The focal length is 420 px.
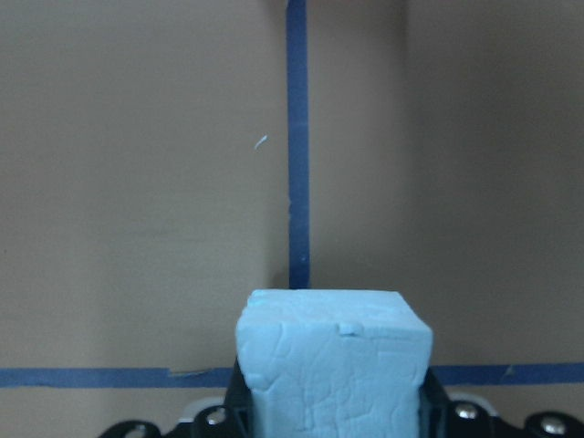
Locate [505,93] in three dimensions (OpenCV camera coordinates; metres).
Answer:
(0.101, -0.061, 0.202)

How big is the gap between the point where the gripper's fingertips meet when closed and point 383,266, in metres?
0.066

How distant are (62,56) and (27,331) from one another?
13.9 centimetres

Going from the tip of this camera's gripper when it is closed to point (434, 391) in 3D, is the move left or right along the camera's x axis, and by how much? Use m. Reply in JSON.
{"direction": "right", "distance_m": 0.029}

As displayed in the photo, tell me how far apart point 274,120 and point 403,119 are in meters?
0.063

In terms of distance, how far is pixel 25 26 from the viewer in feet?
0.680

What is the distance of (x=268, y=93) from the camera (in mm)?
205

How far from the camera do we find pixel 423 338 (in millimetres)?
130

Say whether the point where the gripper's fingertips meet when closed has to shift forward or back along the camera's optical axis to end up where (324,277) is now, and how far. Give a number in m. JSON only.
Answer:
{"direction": "forward", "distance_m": 0.048}

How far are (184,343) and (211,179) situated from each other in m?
0.083

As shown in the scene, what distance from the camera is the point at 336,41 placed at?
0.203 metres

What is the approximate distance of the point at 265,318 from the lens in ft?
0.445

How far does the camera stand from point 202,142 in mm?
207

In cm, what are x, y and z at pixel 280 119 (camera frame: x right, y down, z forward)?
(-0.7, -4.9, 20.6)

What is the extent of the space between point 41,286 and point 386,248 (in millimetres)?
173

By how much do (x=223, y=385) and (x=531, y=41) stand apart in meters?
0.225

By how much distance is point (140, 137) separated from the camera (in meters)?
0.208

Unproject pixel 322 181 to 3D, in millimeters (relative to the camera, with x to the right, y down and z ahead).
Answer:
(14, -19, 206)

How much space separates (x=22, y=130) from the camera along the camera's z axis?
21.0cm

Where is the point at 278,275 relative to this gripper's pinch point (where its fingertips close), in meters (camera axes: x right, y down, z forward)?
(-0.020, -0.031, 0.048)

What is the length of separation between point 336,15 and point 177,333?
173 millimetres

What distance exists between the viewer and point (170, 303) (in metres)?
0.211
